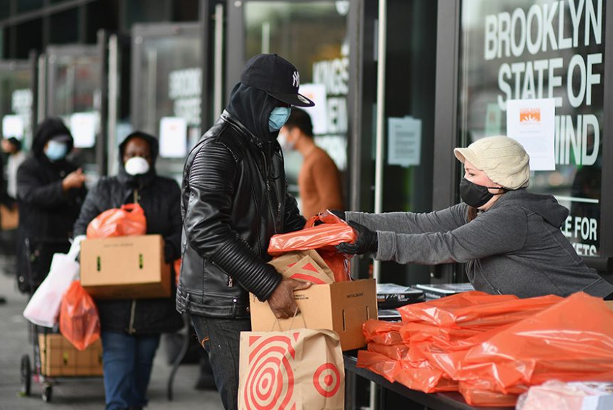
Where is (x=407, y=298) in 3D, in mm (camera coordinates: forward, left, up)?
(8675, -421, -391)

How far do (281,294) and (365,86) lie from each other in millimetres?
4586

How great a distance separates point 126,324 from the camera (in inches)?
460

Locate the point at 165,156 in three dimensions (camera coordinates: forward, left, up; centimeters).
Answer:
(1944, 132, 45)

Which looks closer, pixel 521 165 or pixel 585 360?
pixel 585 360

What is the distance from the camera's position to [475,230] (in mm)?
7263

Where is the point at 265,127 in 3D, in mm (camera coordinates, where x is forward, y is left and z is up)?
(7957, 155, 296)

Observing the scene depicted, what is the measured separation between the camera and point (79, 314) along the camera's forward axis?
446 inches

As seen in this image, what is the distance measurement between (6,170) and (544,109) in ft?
84.4

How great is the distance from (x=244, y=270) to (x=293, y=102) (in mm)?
770

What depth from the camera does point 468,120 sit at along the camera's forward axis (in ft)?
35.2

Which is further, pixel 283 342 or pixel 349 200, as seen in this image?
pixel 349 200

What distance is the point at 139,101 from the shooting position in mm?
19490

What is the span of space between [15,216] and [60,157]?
1023 cm

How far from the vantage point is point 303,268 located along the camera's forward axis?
294 inches

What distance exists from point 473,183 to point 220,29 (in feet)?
24.0

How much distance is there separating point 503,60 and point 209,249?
3.48m

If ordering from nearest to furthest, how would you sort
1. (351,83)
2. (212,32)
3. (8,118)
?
(351,83) < (212,32) < (8,118)

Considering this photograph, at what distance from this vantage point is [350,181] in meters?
12.3

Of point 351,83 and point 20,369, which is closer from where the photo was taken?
point 351,83

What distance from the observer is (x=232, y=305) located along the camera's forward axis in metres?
7.73

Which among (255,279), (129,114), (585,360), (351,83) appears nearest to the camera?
(585,360)

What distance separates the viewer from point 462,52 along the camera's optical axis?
34.9ft
